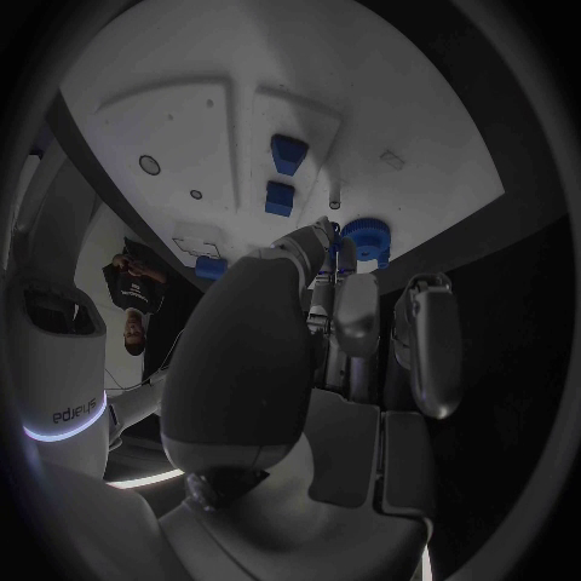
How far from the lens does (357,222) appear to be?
0.159 metres

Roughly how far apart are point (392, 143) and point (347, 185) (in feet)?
0.159

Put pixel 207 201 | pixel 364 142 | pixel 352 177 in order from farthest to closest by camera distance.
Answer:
pixel 207 201, pixel 352 177, pixel 364 142

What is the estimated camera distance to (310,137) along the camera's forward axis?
0.274 ft

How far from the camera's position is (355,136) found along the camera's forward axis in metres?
0.085

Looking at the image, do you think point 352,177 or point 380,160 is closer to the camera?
point 380,160

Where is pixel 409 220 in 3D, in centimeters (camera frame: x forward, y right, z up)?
(14.2, 12.6, 6.1)

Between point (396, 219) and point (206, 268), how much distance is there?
302 millimetres

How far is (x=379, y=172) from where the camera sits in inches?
4.12

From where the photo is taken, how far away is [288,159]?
0.279 feet

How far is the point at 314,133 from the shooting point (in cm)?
8.1

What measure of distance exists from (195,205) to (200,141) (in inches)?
2.89

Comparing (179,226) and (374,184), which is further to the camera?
(179,226)

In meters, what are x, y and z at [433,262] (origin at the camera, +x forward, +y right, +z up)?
(0.206, 0.233, 0.038)

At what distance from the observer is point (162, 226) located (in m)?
0.199

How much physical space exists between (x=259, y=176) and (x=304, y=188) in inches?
1.45

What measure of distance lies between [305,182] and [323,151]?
28mm

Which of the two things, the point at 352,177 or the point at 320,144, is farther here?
the point at 352,177

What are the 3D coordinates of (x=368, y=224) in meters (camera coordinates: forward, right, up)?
(0.152, 0.079, 0.055)

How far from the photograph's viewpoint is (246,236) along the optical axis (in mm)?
215

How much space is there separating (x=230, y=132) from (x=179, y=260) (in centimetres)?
34.5

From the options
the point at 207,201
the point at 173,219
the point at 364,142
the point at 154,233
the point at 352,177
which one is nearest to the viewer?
the point at 364,142

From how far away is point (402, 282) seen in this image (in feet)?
1.003
